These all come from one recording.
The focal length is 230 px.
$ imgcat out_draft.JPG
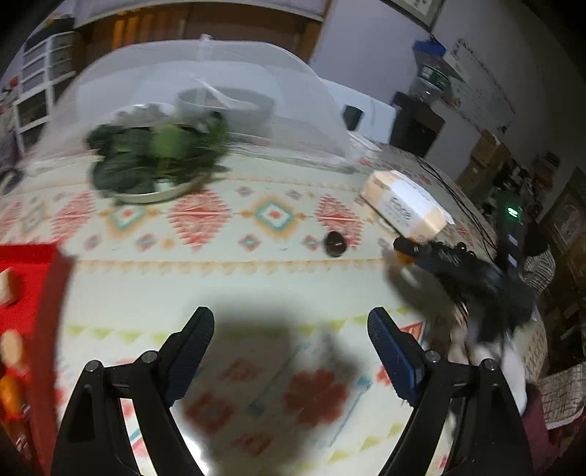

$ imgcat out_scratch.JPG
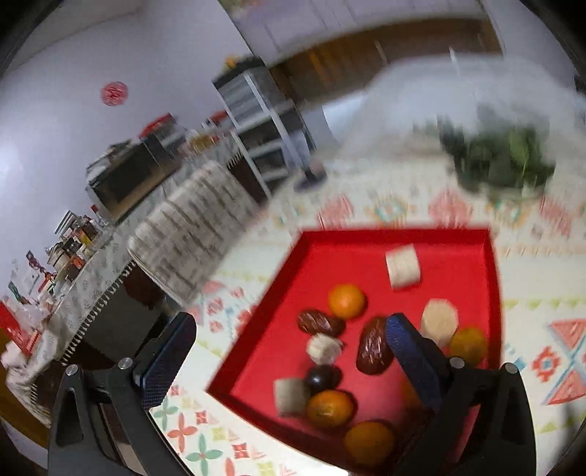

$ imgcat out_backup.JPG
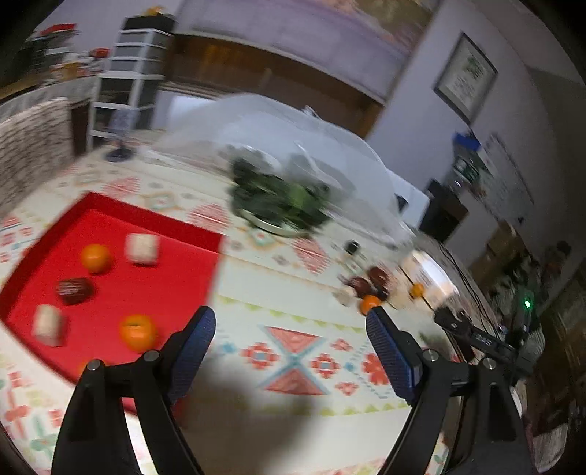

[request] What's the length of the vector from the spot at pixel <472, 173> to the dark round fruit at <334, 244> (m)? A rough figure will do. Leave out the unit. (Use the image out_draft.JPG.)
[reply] 2.69
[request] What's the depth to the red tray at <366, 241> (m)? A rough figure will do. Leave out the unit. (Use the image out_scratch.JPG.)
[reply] 0.26
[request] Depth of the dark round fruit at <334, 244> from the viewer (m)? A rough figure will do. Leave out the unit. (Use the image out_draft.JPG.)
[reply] 0.24
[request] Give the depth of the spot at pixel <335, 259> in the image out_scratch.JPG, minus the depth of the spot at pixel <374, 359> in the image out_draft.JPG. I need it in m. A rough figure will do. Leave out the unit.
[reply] 0.09
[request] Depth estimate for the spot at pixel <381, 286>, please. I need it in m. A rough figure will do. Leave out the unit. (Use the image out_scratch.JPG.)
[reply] 0.22
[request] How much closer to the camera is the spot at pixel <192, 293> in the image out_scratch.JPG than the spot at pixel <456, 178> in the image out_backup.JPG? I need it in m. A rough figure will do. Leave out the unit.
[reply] 0.83
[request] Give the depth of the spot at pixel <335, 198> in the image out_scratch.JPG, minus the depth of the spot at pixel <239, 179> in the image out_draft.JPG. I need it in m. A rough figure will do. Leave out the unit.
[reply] 0.09
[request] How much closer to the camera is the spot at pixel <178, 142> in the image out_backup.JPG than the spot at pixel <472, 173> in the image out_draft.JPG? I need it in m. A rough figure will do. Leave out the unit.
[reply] 1.40
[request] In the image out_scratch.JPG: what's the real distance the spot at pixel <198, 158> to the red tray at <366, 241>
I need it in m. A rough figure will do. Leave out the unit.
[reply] 1.27
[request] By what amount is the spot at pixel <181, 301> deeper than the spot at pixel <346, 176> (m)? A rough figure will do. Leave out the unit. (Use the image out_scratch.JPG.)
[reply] 0.09
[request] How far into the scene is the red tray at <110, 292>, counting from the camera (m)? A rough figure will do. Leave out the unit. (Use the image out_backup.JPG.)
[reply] 0.18
